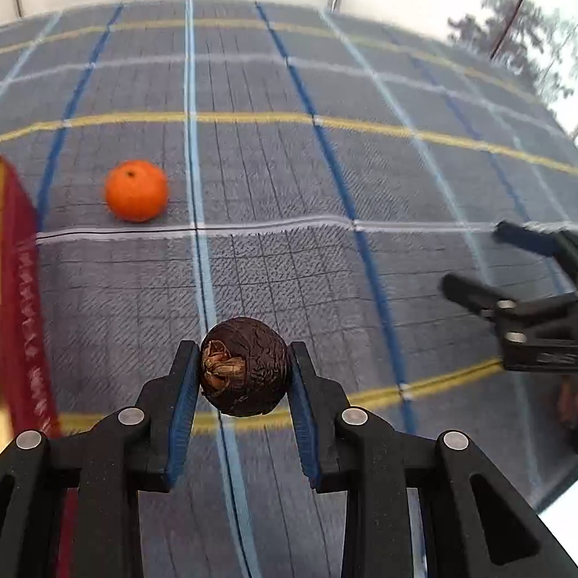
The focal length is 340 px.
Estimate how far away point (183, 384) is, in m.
0.092
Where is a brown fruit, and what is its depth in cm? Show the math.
Location: (246, 373)
Edges: (202, 367), (289, 367)
Size in pixels = 289 − 202 = 87 px
Real size ≈ 2.8 cm
Distance from the camera = focal length × real size ÷ size in pixels = 340 × 2.8 ÷ 87 = 10.9 cm
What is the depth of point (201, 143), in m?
0.240
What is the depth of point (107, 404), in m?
0.146
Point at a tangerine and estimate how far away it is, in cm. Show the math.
Location: (137, 184)
Edges: (104, 191), (168, 191)
Size in pixels = 168 − 104 = 64 px
Real size ≈ 3.7 cm
Distance from the camera = focal length × real size ÷ size in pixels = 340 × 3.7 ÷ 64 = 19.7 cm
